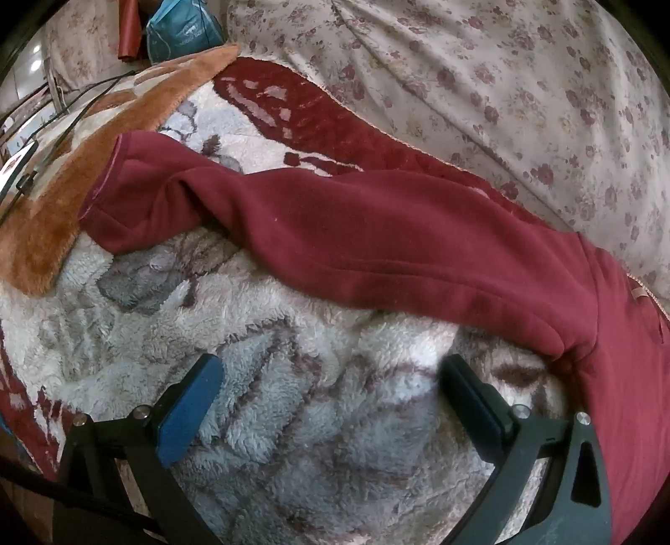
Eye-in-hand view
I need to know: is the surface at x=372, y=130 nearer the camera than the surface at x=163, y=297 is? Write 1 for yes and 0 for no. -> 0
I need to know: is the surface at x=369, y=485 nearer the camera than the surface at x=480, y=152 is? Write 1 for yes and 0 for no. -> 1
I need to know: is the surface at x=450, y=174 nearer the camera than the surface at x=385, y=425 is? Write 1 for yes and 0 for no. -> 0
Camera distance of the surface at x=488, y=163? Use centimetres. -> ~24.4 centimeters
